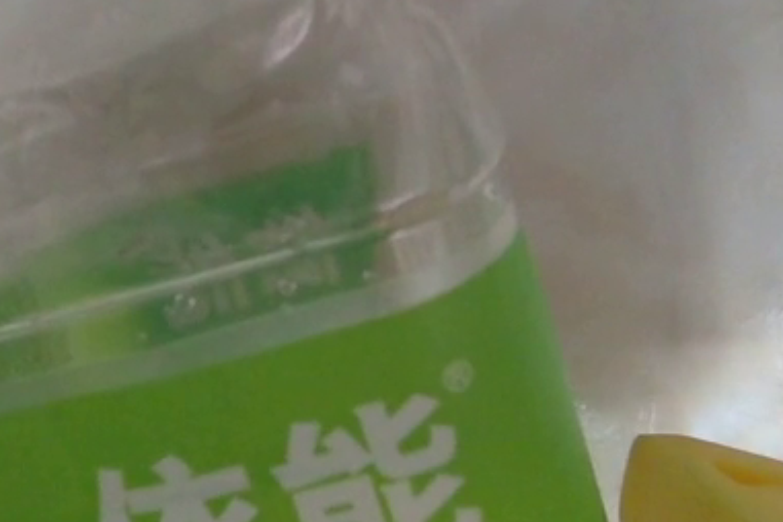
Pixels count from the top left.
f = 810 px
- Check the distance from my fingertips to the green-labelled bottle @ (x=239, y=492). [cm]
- Approx. 4.2 centimeters
